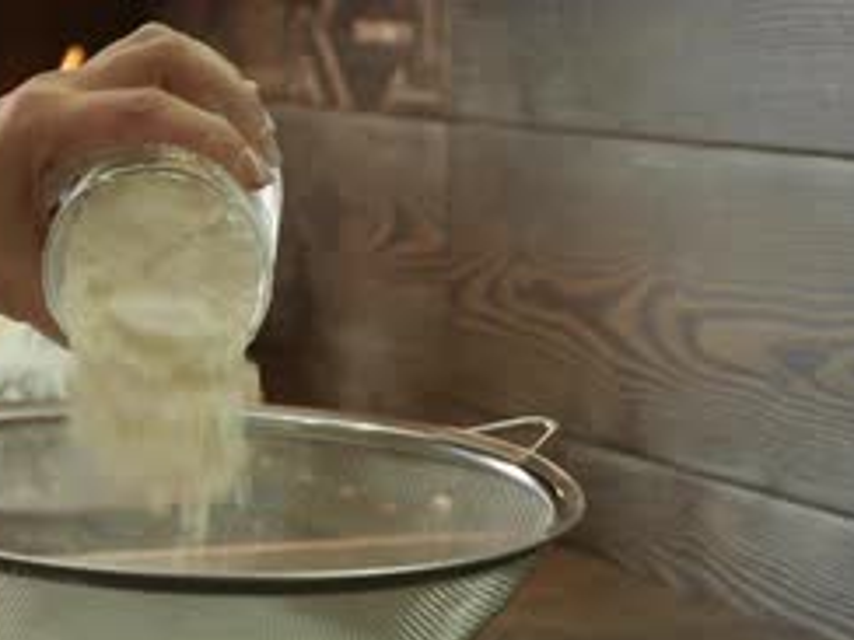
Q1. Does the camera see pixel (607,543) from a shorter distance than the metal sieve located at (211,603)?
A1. no

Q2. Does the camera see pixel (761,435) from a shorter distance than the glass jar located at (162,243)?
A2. no

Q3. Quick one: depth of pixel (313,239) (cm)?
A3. ~182.1 centimeters

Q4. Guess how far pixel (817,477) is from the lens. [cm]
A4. ~140.1 centimeters

